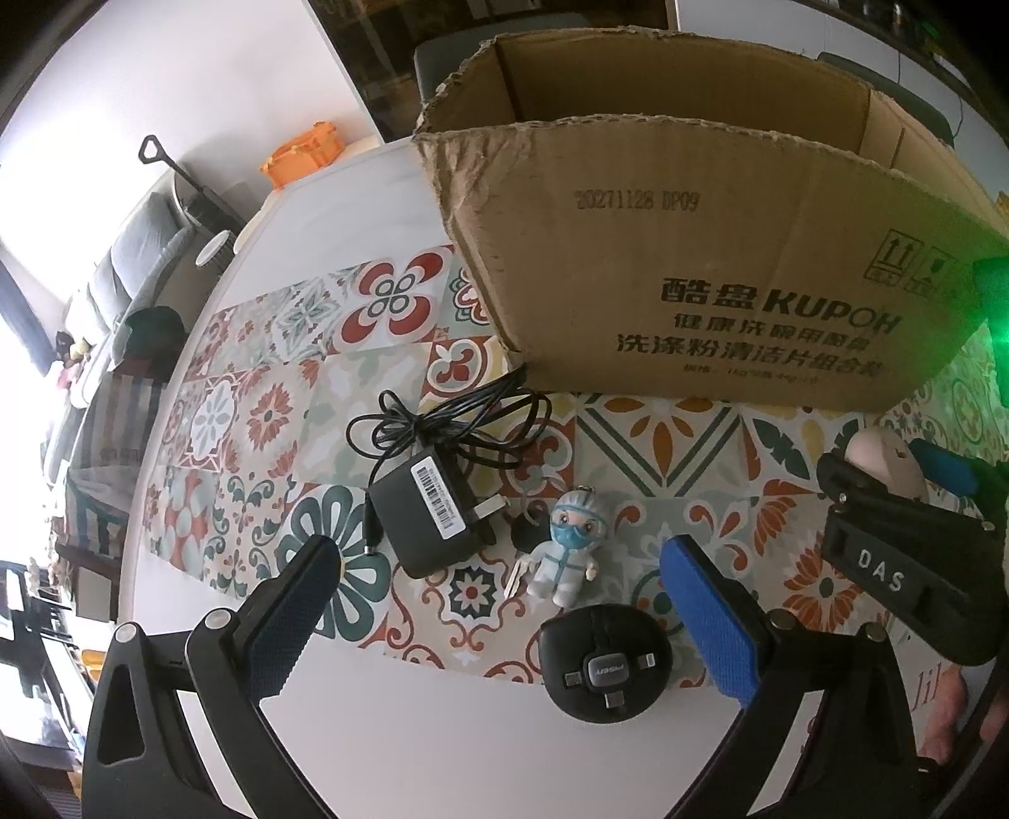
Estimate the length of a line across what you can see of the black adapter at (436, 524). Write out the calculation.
Real span ≈ 5.3 cm
Opposite edges: (399, 464), (459, 561)
Apparent span = √((459 - 399)² + (561 - 464)²) = 114 px
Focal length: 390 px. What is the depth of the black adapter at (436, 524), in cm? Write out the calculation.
Distance = focal length × real span / apparent span = 390 × 5.3 / 114 = 18.1 cm
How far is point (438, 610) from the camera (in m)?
0.180
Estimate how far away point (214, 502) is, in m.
0.250
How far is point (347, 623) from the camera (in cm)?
18.7
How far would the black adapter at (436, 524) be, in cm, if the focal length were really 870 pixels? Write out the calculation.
Distance = focal length × real span / apparent span = 870 × 5.3 / 114 = 40.4 cm
